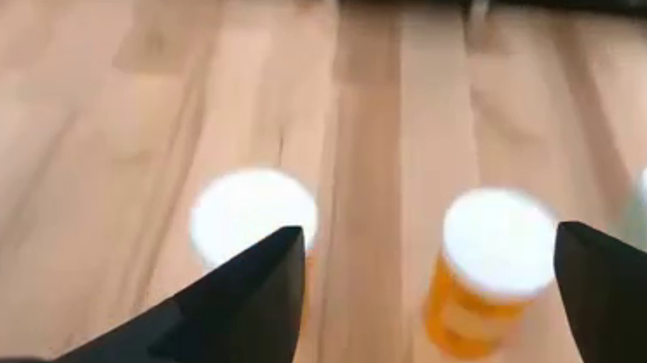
1. To grab the orange bottle at pixel column 489, row 274 from the side while staying clear of the white cap at pixel column 253, row 215, approach from its right or left side, camera's view?
Right
2. To crop this photo so the orange bottle at pixel column 489, row 274 is cut out but the white cap at pixel column 253, row 215 stays in, which side should be trimmed: right or left?
Right
